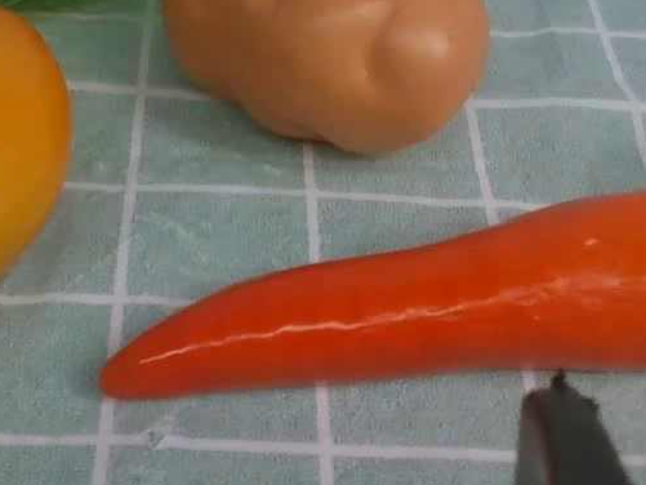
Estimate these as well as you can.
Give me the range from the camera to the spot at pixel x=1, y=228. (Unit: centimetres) Close to 25.0 centimetres.
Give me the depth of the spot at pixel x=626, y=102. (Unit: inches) It's roughly 14.0 inches from the lens.
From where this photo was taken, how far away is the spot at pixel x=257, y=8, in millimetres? It's roughly 294 millimetres from the lens.
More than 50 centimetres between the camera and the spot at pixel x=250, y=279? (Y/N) N
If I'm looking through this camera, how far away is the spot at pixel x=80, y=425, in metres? That's 0.256 metres.
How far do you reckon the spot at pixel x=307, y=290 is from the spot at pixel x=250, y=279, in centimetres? The distance is about 3.2 centimetres.
